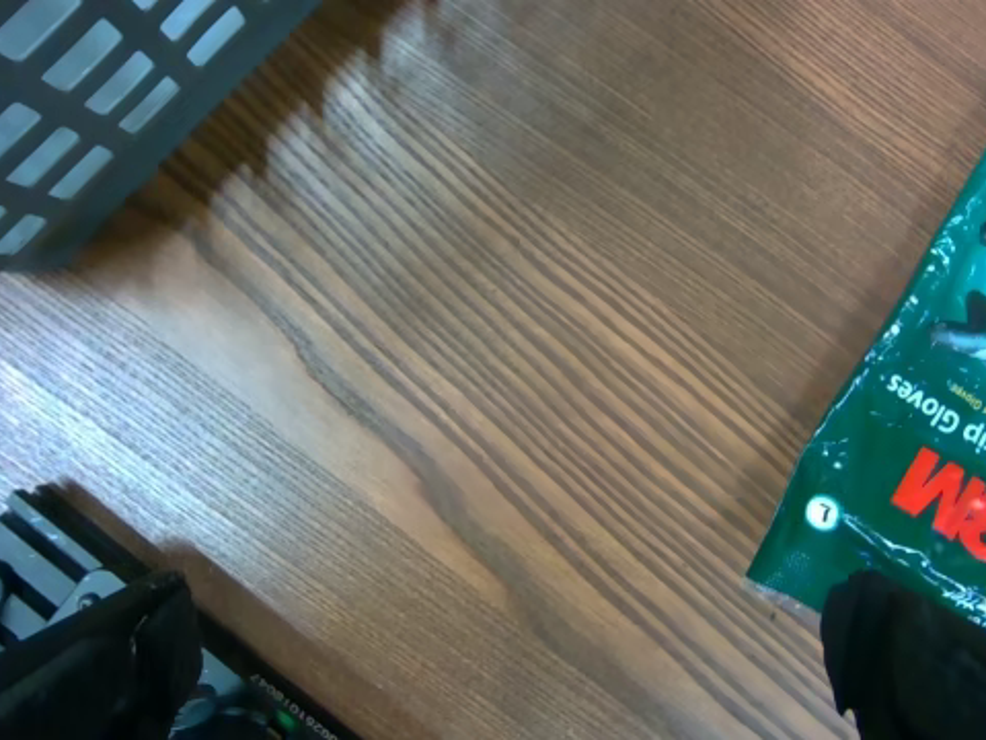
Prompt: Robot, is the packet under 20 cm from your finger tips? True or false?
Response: false

